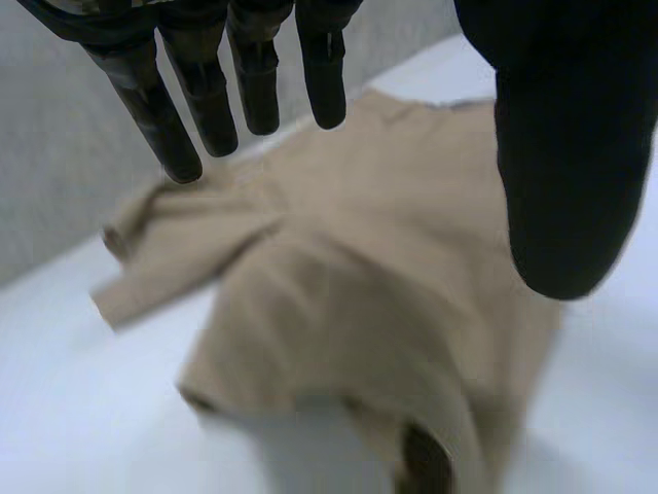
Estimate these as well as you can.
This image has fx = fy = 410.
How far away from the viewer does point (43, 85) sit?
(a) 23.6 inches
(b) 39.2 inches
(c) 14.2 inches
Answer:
(a)
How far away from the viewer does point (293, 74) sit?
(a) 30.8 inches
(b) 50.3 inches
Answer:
(a)
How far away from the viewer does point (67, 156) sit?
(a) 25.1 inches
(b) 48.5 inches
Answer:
(a)
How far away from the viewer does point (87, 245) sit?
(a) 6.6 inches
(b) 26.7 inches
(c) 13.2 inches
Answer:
(b)
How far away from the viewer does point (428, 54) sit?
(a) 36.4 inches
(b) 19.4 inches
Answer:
(a)
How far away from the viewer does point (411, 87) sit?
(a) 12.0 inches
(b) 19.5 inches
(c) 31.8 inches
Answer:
(c)
